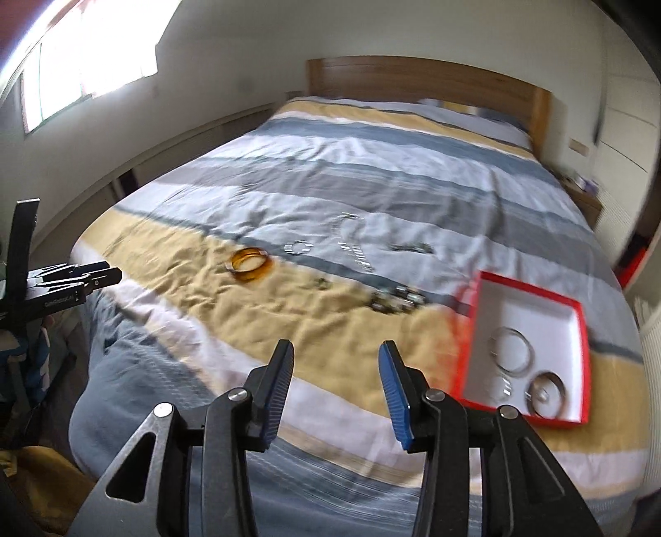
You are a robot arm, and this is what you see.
Operator: hey which is further back, the spot at <203, 136> or the bed near <372, 174>
Robot: the spot at <203, 136>
Operator: Where along the depth axis is the spot at <442, 224>, counting from the camera?
Robot: approx. 19.1 inches
Operator: is the spot at <245, 276> closer than 33 inches to the camera
(yes/no)
Robot: yes
Operator: Estimate how far from the lens the spot at <271, 406> is.
Robot: approx. 3.0 inches
Operator: What's the camera's distance to the spot at <146, 291>?
Robot: approx. 15.1 inches
Operator: What's the depth to the spot at <448, 460>?
Robot: approx. 1.9 inches
Operator: Distance of the spot at <484, 274> from the lens?
Robot: approx. 13.4 inches
Operator: Q: distance between the spot at <245, 276> and the bed near <372, 174>?
Robot: approx. 19.1 inches
